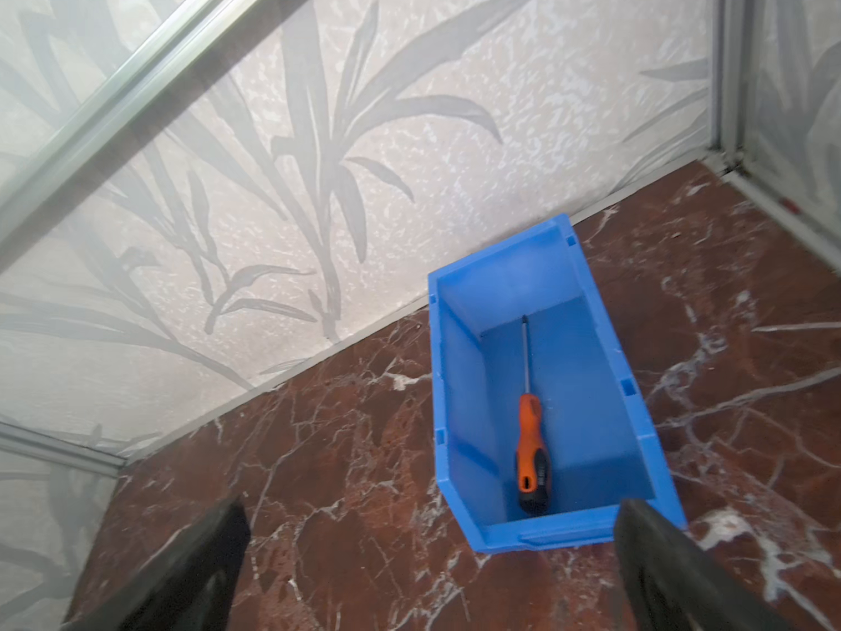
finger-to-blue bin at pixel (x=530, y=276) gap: 0.333m
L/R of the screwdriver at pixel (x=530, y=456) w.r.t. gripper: right
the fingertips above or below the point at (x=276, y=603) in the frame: above
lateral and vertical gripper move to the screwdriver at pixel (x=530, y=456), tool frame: right by 0.095m / down by 0.179m
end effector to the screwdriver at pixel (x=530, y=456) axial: 0.175m
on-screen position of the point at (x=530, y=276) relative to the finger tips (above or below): above
